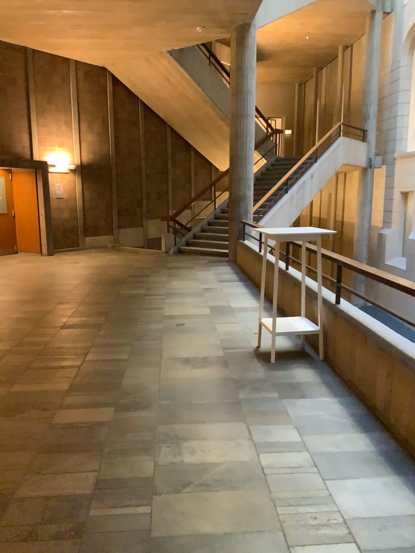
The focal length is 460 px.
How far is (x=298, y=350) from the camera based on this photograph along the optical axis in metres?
4.40

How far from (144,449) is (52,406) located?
916mm

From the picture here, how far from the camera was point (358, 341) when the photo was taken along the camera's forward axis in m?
3.50

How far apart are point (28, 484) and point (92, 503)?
403mm

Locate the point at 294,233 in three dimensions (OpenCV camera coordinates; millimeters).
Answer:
(763, -324, 4020)

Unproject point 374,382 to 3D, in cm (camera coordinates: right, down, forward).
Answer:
(117, 78, 322)

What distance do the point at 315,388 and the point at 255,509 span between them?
5.02ft

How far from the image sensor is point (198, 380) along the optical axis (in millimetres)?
3740

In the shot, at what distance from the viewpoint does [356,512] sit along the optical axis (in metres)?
2.21

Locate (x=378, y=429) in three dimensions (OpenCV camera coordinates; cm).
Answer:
(111, 104, 299)

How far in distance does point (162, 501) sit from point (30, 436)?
1074 millimetres

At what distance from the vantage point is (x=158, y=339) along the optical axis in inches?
186

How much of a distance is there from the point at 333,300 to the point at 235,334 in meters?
1.16

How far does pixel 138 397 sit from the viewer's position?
135 inches

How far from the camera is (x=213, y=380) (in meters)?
3.74

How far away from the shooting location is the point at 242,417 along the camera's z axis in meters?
3.14

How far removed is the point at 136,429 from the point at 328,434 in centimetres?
123

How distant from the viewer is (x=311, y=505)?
225 cm
